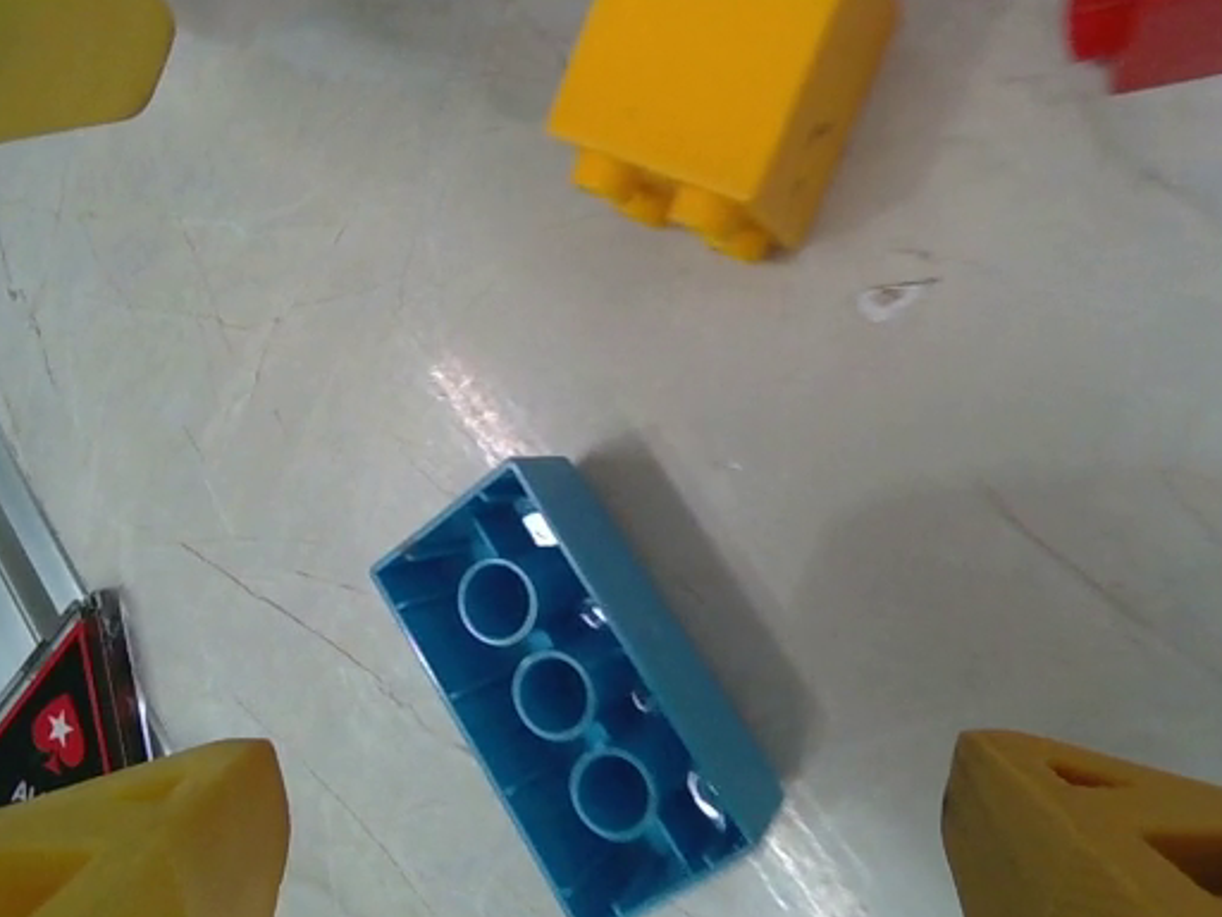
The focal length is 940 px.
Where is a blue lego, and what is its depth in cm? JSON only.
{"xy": [638, 789], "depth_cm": 13.7}
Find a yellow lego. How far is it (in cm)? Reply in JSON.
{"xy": [738, 27], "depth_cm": 11.7}
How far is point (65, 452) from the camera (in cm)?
20.6
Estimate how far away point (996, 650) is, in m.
0.13
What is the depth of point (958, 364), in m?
0.14
